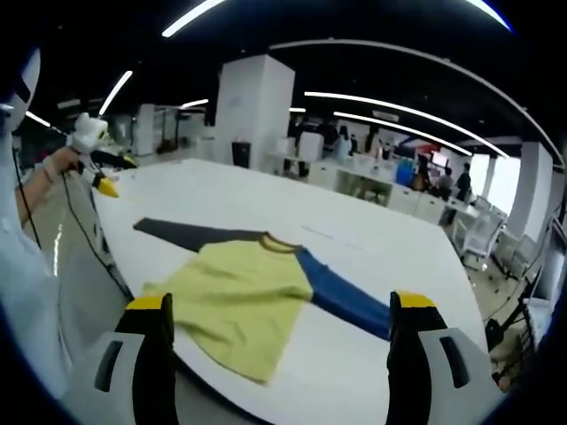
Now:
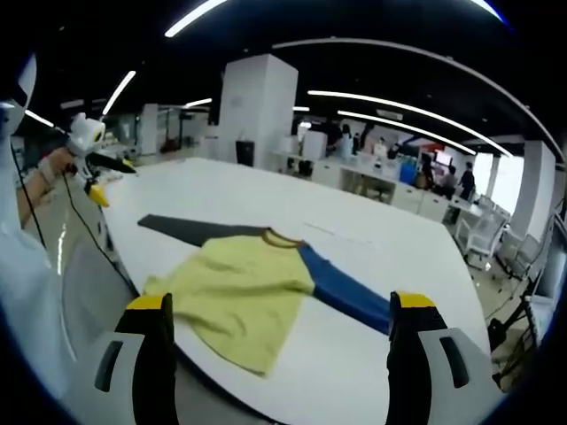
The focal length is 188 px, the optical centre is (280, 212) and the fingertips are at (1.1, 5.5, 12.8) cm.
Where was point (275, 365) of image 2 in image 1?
[274, 372]
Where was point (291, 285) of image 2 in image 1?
[290, 291]
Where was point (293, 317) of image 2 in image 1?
[292, 324]
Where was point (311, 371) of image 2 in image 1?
[311, 378]
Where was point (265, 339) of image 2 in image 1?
[264, 347]
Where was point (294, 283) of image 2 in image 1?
[293, 290]
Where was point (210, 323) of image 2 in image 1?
[208, 331]
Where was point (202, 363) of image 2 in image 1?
[201, 371]
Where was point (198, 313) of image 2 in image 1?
[196, 321]
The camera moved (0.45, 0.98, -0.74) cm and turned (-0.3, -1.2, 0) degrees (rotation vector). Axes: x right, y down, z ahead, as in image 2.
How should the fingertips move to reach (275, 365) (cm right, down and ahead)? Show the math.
Same point in image 1: (274, 372)
Lens distortion: too large to triangulate
Depth ≈ 22.1 cm
Right of the camera ≈ -0.8 cm
Down from the camera ≈ 23.8 cm
From the fingertips = (right, down, depth) − fingertips = (-0.8, 23.8, 22.1) − (1.1, 5.5, 12.8) = (-1.9, 18.3, 9.3) cm
Is that point where the fingertips would close? no
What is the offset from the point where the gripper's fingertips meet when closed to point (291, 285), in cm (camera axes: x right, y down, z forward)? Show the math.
Same point in image 1: (290, 291)
Lens distortion: small
With the camera's turn undone = (290, 291) rotated by (0.3, 1.2, 0) degrees = (294, 290)
Disparity in y = 290 − 285 = 5 px, too small to triangulate
Depth ≈ 37.7 cm
Right of the camera ≈ 2.5 cm
Down from the camera ≈ 15.5 cm
From the fingertips = (right, down, depth) − fingertips = (2.5, 15.5, 37.7) − (1.1, 5.5, 12.8) = (1.4, 10.0, 24.9) cm
Is that point where the fingertips would close? no
